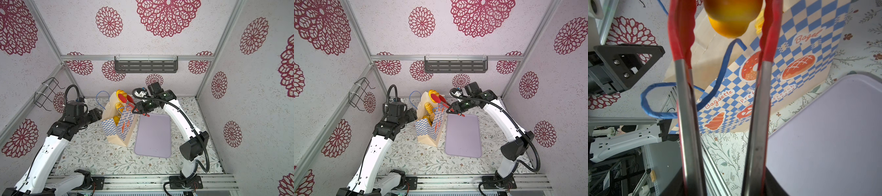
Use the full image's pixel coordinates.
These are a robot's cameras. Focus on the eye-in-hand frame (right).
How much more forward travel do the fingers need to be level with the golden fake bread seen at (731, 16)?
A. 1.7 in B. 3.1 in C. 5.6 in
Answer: A.
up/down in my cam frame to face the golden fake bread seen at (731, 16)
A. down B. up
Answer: B.
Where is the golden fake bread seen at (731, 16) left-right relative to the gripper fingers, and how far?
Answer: 0.3 in right
